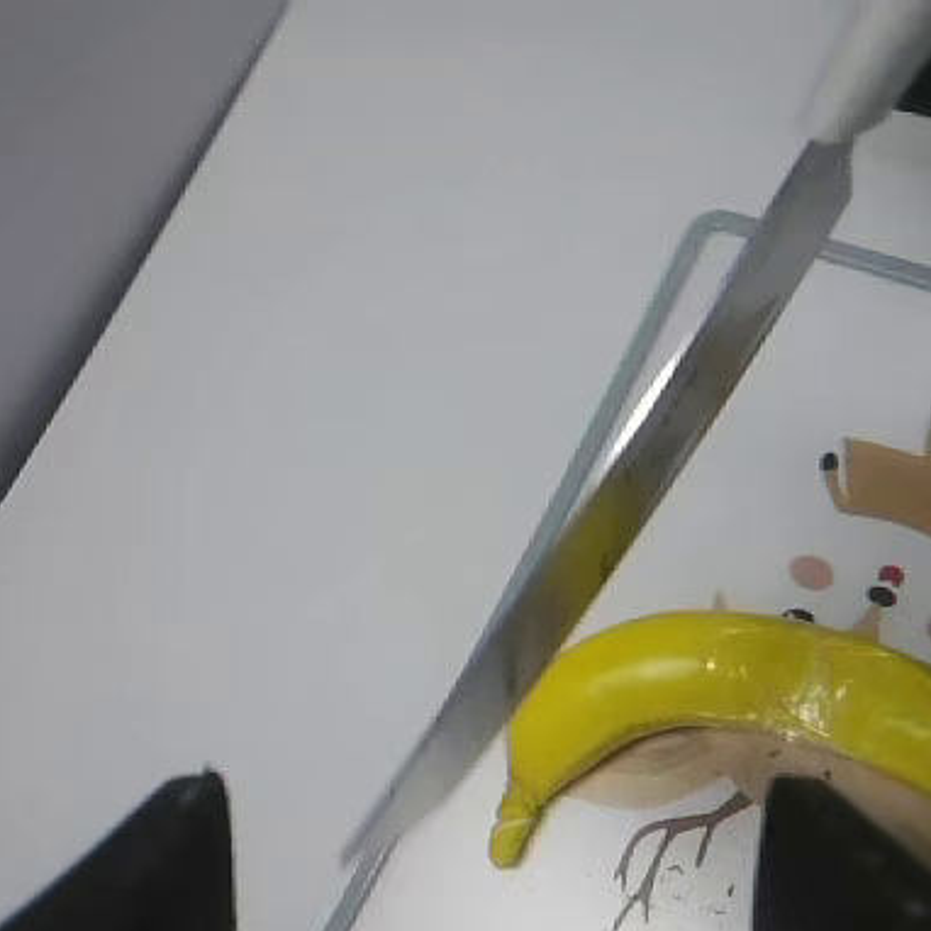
- the knife at pixel column 622, row 469 left or right of hand: Right.
- the knife at pixel column 622, row 469 axial distance ahead of gripper: 28.5 cm.
